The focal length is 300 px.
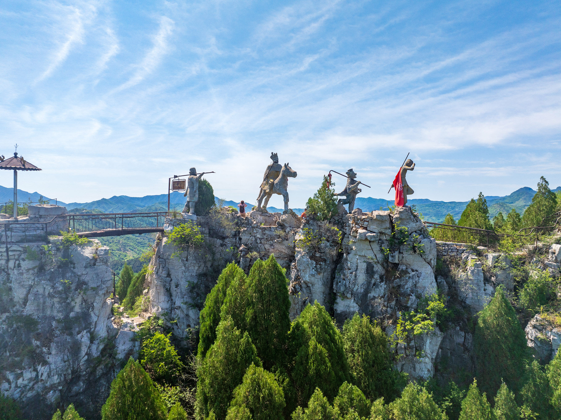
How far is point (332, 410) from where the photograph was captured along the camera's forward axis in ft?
35.9

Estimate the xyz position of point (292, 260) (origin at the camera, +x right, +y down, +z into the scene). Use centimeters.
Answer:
(88, 359, 2119)

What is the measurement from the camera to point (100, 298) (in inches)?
688

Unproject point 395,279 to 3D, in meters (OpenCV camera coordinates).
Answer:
(6.78, 4.11, 17.66)

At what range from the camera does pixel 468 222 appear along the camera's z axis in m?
21.6

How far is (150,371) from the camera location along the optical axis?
17328mm

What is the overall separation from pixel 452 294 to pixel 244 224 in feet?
46.5

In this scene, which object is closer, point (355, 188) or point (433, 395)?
point (433, 395)

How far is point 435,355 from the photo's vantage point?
16469 millimetres

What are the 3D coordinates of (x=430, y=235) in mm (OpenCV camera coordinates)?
(9504, 1646, 19000)

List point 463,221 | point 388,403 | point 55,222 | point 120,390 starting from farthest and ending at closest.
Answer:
point 463,221 > point 55,222 > point 388,403 > point 120,390

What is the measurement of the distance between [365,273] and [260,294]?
7049mm

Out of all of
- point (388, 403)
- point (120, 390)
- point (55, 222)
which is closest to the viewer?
point (120, 390)

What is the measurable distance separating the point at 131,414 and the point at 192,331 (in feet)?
24.9

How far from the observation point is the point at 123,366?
57.6 ft

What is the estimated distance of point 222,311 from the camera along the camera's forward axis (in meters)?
14.4

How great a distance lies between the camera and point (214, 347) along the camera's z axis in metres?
12.8

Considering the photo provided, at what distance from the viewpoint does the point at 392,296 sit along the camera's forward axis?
17.4 meters

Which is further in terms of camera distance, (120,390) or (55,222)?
(55,222)

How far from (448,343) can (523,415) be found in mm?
4266

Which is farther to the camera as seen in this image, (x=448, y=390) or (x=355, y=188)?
(x=355, y=188)

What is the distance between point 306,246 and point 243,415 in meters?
10.6

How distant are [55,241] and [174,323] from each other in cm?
864
